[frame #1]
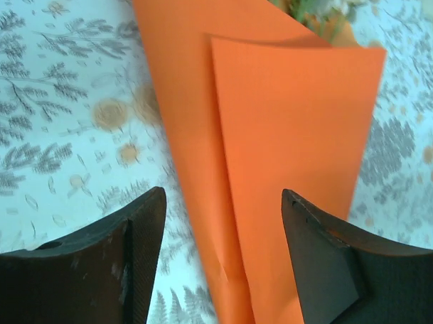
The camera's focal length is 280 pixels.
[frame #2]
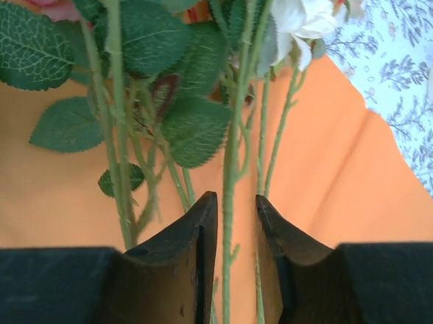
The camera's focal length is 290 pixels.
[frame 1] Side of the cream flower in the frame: left.
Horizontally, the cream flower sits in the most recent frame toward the right.
